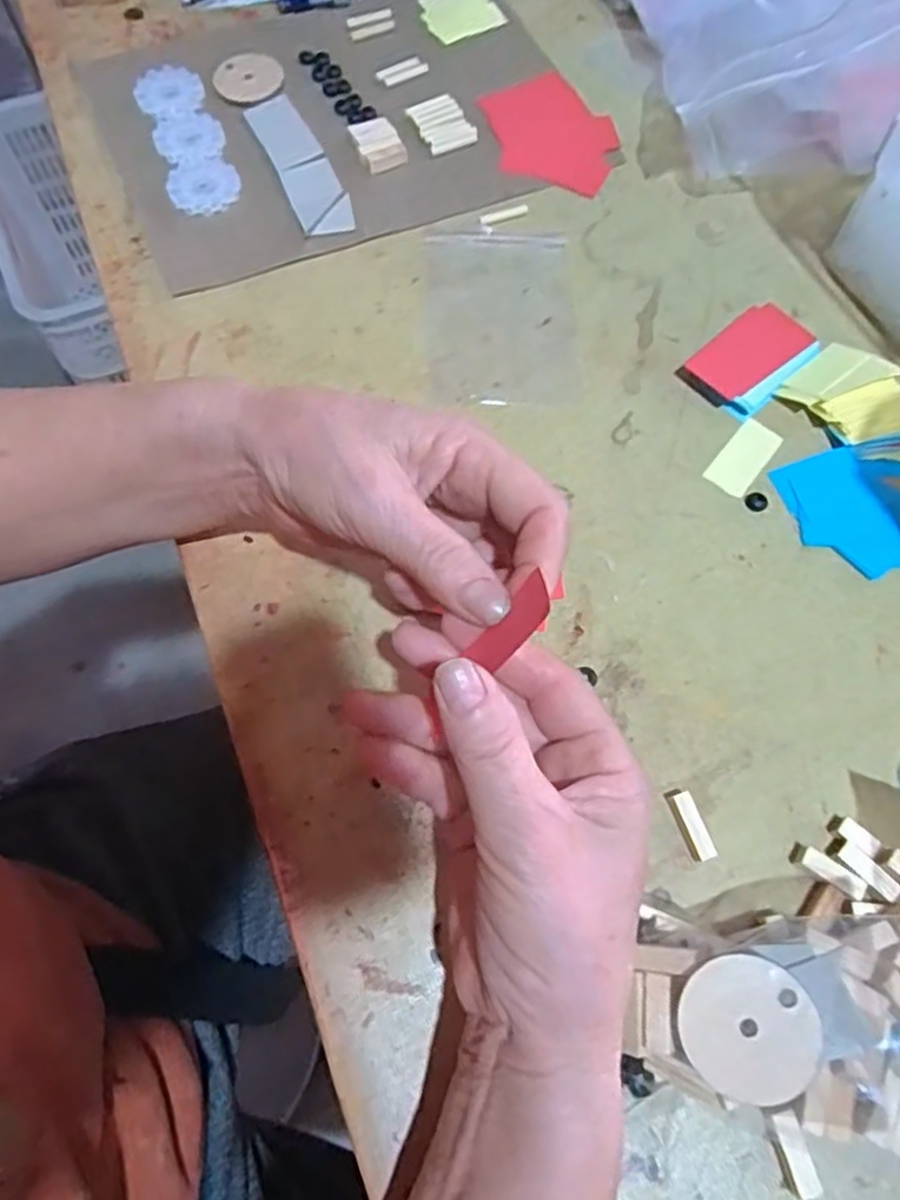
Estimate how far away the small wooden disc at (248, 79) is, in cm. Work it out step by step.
Edge pixels: (211, 79), (284, 79)
Physical size ≈ 4.4 cm
Apparent size = 284 - 211 = 73 px
Focal length ≈ 720 px
Depth = focal length · physical size / apparent size = 720 · 4.4 / 73 = 43.4 cm
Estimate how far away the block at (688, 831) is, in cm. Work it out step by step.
Edge pixels: (675, 789), (708, 862)
Physical size ≈ 3.2 cm
Apparent size = √((708 - 675)² + (862 - 789)²) = 80 px
Depth = focal length · physical size / apparent size = 720 · 3.2 / 80 = 28.8 cm
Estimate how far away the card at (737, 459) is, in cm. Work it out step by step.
Edge pixels: (765, 427), (720, 490)
Physical size ≈ 3.9 cm
Apparent size = √((765 - 720)² + (490 - 427)²) = 77 px
Depth = focal length · physical size / apparent size = 720 · 3.9 / 77 = 36.5 cm
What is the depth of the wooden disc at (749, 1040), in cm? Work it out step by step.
Edge pixels: (751, 954), (751, 1106)
Physical size ≈ 4.9 cm
Apparent size = 1106 - 954 = 152 px
Depth = focal length · physical size / apparent size = 720 · 4.9 / 152 = 23.2 cm
